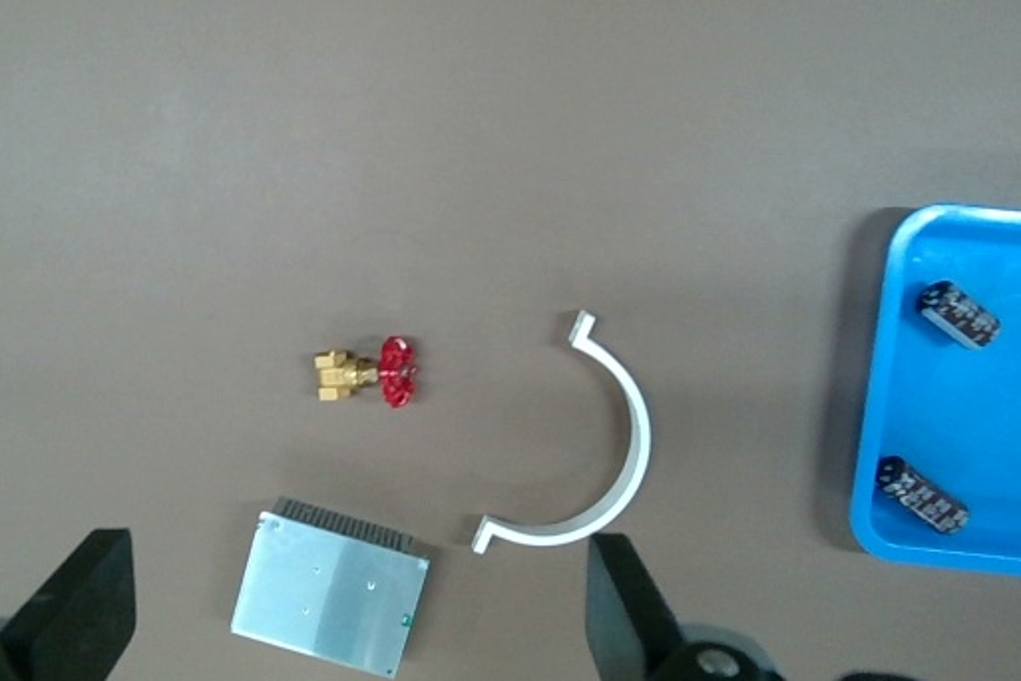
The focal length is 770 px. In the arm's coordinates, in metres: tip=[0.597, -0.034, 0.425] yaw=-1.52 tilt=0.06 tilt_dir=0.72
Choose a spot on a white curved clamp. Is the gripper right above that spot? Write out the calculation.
White curved clamp: pixel (550, 534)
Going straight down, the gripper lands at: (417, 341)
Gap right in the image ~ 0.098 m
Gap up in the image ~ -0.146 m
Image right, in the arm's axes = (cos(yaw), sin(yaw)) = (cos(-1.52), sin(-1.52)) = (0.051, -0.999)
Image up, in the arm's axes = (-sin(yaw), cos(yaw)) = (0.999, 0.051)
Move = gap right * image right + gap up * image up = 0.098 * (0.051, -0.999) + (-0.146) * (0.999, 0.051) = (-0.141, -0.105) m
New position = tip + move = (0.597, -0.034) + (-0.141, -0.105) = (0.456, -0.139) m
Distance to move = sqrt((-0.141)**2 + (-0.105)**2) = 0.176 m
Lined up (within 0.02 m)? 0.176 >= 0.02, so no
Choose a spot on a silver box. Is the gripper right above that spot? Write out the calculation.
Silver box: pixel (333, 582)
Going straight down, the gripper lands at: (417, 341)
Gap right in the image ~ -0.064 m
Gap up in the image ~ -0.175 m
Image right, in the arm's axes = (cos(yaw), sin(yaw)) = (cos(-1.52), sin(-1.52)) = (0.051, -0.999)
Image up, in the arm's axes = (-sin(yaw), cos(yaw)) = (0.999, 0.051)
Move = gap right * image right + gap up * image up = -0.064 * (0.051, -0.999) + (-0.175) * (0.999, 0.051) = (-0.178, 0.055) m
New position = tip + move = (0.597, -0.034) + (-0.178, 0.055) = (0.419, 0.021) m
Distance to move = sqrt((-0.178)**2 + 0.055**2) = 0.186 m
Lined up (within 0.02 m)? 0.186 >= 0.02, so no
